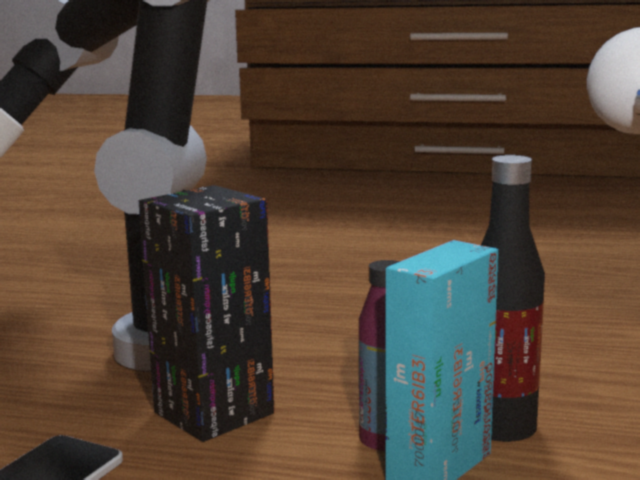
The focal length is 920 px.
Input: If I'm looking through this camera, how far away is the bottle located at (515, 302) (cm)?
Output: about 72.3 centimeters
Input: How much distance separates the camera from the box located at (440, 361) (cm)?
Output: about 65.2 centimeters
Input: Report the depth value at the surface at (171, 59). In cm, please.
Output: about 83.2 centimeters
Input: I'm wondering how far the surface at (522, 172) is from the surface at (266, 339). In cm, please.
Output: about 25.8 centimeters
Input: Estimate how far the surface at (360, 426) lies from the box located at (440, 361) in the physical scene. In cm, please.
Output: about 13.6 centimeters
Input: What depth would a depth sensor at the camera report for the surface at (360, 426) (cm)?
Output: about 75.8 centimeters
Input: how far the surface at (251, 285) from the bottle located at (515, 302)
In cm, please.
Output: about 21.6 centimeters
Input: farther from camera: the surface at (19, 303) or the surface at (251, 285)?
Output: the surface at (19, 303)
